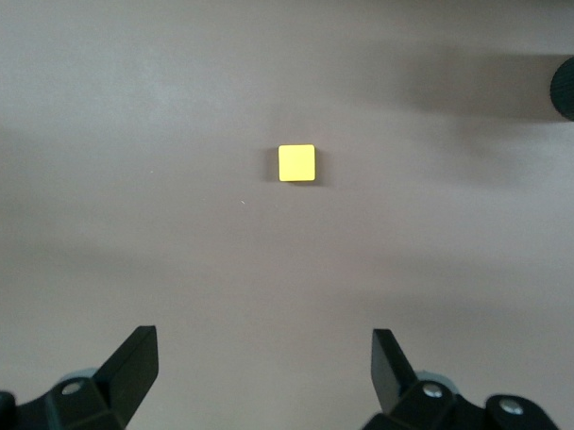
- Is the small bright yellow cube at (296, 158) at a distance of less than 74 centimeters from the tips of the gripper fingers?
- yes
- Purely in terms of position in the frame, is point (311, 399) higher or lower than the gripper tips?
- lower
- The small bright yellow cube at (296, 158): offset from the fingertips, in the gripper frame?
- right by 2.1 centimeters / up by 8.3 centimeters / forward by 35.8 centimeters
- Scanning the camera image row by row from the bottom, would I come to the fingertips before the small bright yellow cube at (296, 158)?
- yes
